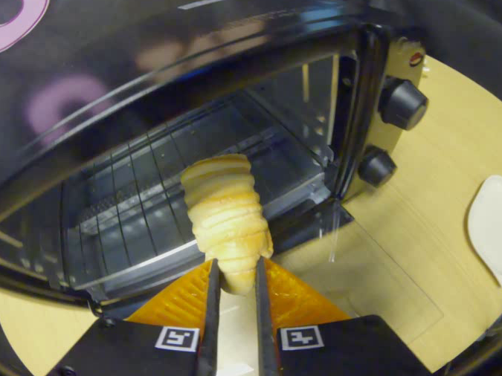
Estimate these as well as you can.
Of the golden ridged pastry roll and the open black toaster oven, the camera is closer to the golden ridged pastry roll.
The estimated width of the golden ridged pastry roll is 1.8 inches.
